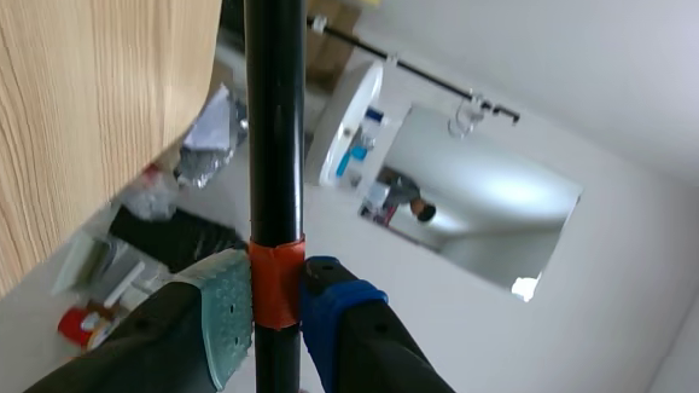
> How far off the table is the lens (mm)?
183 mm.
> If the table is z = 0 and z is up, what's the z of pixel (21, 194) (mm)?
0 mm.
